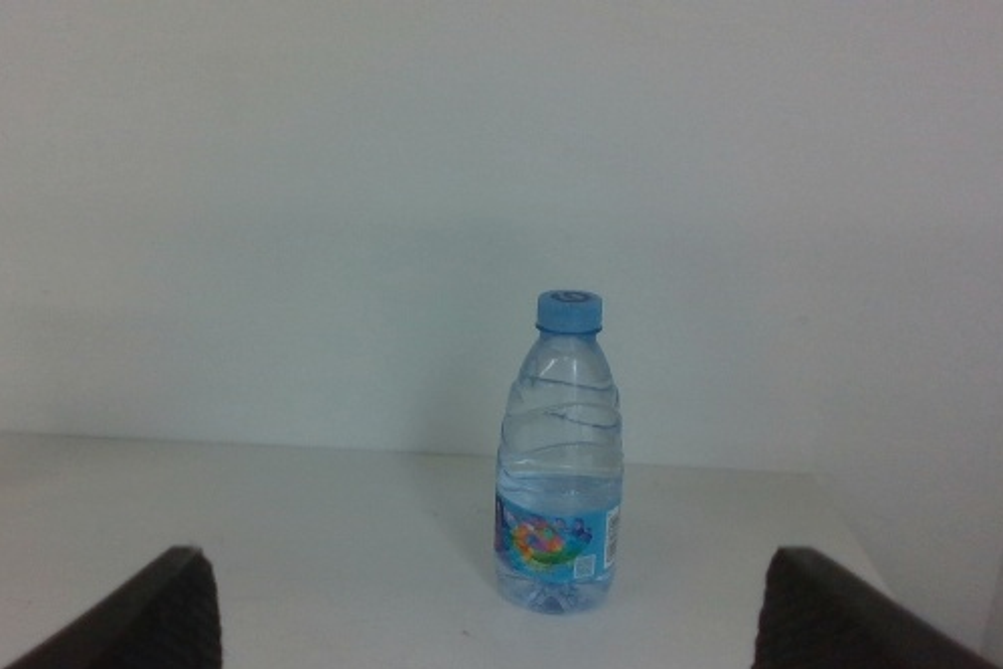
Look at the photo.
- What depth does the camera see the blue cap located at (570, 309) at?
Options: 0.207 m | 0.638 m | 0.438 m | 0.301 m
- 0.438 m
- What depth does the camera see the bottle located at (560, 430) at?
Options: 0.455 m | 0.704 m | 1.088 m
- 0.455 m
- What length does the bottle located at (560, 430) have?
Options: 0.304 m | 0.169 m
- 0.169 m
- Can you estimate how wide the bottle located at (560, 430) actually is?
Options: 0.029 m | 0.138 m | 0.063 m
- 0.063 m
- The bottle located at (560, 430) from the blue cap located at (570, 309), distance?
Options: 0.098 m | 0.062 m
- 0.062 m
